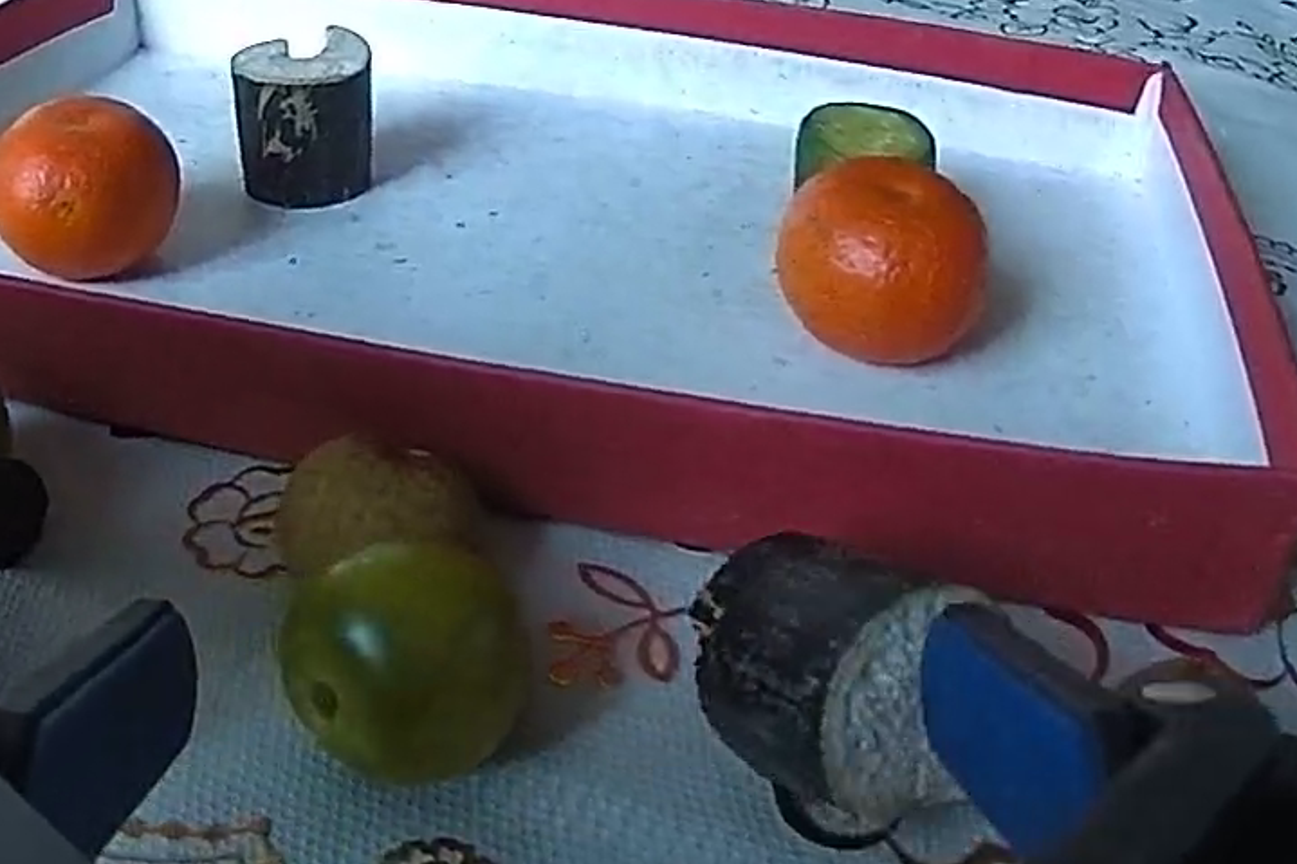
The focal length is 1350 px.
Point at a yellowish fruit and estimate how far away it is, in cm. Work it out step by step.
Position in the image: (381, 505)
Opposite edges: (276, 515), (470, 484)
Size in pixels = √((470 − 276)² + (515 − 484)²) = 196 px
Actual size ≈ 3.0 cm
Distance from the camera = focal length × actual size ÷ size in pixels = 1350 × 3.0 ÷ 196 = 20.7 cm
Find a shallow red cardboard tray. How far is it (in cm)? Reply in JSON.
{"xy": [525, 424], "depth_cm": 20.8}
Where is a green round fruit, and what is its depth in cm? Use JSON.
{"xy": [403, 662], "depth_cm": 16.6}
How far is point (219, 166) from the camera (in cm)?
33.8
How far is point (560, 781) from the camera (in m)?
0.18
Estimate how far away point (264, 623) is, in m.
0.20
